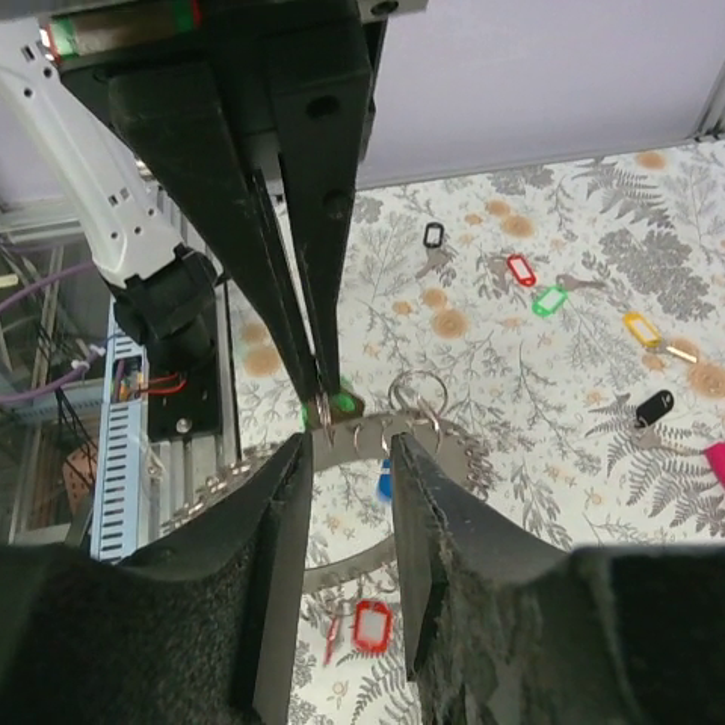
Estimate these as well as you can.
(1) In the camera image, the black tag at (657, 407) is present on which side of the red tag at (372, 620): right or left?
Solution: Right.
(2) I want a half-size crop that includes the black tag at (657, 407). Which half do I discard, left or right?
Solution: Left.
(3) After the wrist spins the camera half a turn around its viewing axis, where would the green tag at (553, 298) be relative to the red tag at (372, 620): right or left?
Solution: Left.
